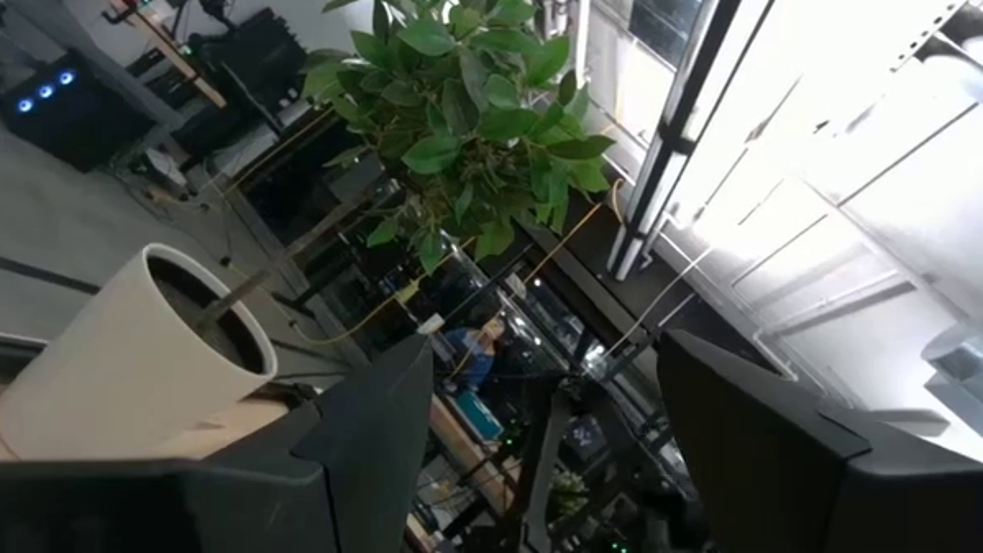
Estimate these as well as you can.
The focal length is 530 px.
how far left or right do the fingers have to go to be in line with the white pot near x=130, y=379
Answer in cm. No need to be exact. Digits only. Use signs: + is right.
-25
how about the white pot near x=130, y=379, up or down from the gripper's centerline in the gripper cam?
down
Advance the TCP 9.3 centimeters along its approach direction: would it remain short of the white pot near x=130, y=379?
yep
